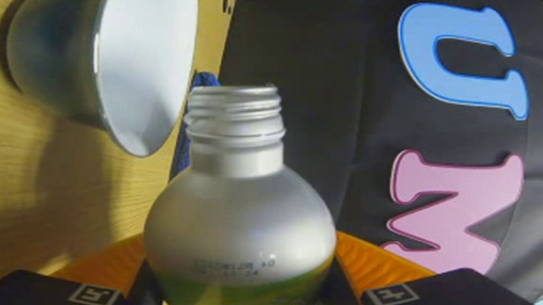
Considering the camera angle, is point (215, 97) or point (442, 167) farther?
point (442, 167)

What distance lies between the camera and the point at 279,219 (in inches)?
3.62

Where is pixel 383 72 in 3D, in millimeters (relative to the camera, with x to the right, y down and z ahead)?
(239, -187, 601)

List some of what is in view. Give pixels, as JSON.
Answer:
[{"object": "silver water bottle", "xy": [240, 222]}]

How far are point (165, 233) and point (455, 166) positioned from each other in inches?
22.99

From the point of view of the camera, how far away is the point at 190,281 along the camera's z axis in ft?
0.29

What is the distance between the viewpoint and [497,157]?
51.6 cm

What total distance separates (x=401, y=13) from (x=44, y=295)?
2.542 feet

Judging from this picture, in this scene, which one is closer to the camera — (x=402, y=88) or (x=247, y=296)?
(x=247, y=296)

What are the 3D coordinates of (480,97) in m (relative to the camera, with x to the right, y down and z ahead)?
(0.458, -0.125, 0.550)

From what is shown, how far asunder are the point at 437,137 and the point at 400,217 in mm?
189

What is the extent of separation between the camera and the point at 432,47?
0.59 meters

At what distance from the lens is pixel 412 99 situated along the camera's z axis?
22.75 inches

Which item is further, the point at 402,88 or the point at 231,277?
the point at 402,88

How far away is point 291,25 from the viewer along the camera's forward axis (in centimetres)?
64.0

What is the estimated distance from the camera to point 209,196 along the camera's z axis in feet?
0.30

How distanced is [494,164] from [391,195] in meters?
0.25

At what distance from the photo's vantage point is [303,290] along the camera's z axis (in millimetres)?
97
